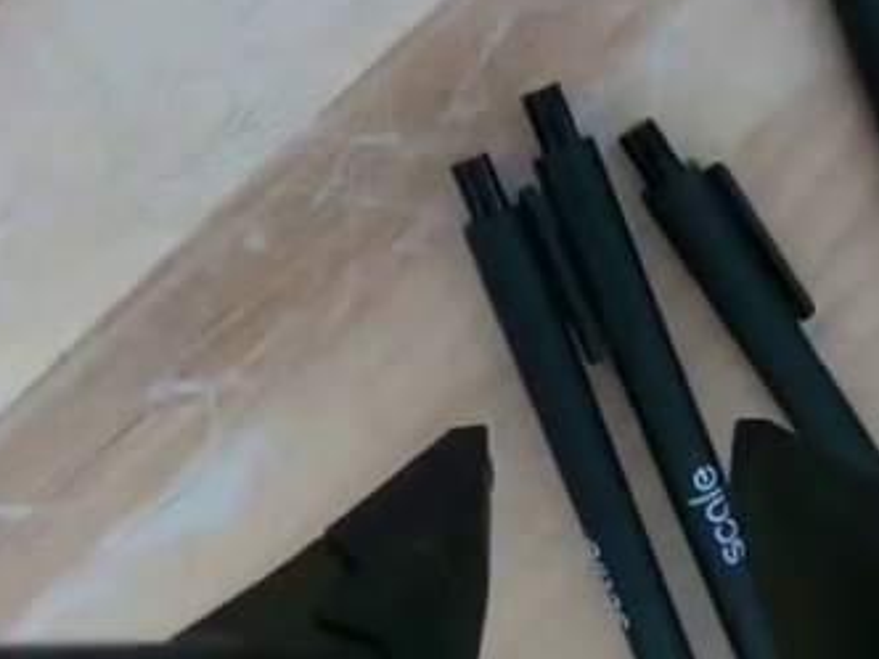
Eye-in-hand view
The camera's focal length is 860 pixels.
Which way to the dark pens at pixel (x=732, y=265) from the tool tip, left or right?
Confirmed: right.
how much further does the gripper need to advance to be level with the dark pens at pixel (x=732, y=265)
Around 3.4cm to go.
